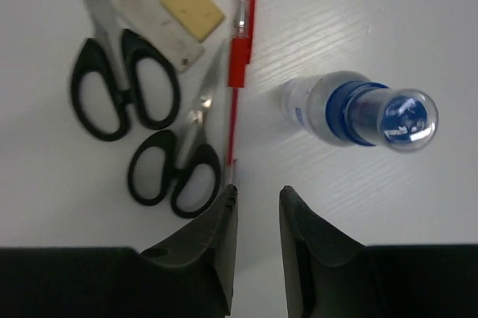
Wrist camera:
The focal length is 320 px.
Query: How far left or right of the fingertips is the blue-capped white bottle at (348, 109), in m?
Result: Roughly 0.031 m to the right.
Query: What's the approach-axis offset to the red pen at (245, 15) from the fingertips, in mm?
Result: Approximately 106 mm.
